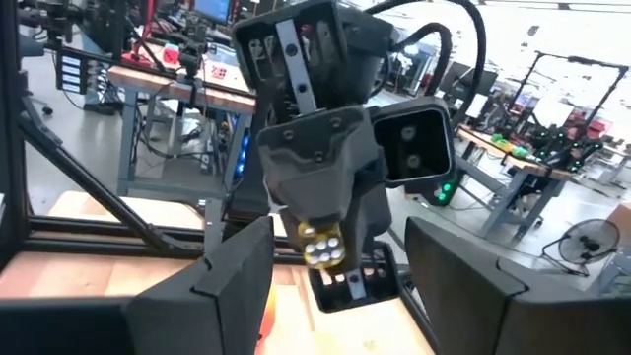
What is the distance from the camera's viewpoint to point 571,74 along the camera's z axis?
158.67 inches

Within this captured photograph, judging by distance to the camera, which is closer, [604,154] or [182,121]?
[182,121]

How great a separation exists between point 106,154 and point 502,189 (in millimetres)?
3929

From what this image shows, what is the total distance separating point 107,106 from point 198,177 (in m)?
1.838

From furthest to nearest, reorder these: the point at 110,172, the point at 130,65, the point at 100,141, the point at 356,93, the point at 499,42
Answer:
the point at 499,42
the point at 100,141
the point at 110,172
the point at 130,65
the point at 356,93

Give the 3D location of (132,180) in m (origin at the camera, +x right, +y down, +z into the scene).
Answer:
(-1.124, 0.017, 1.982)

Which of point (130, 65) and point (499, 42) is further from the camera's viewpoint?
point (499, 42)

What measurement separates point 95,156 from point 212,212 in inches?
90.93

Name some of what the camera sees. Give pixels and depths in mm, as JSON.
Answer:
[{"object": "yellow die", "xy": [324, 245], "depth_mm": 112}]

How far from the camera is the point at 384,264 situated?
21.9 cm

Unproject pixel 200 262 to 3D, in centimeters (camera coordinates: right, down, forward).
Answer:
(-2.5, 1.9, 7.1)

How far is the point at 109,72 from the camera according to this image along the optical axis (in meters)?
1.613

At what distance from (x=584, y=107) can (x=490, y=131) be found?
3.648ft

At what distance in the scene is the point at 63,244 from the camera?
1.793ft

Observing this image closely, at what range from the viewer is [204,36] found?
7.279 ft

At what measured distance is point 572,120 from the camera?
3699 millimetres

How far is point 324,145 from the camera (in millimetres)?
169

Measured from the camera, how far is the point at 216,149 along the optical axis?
270.5 cm
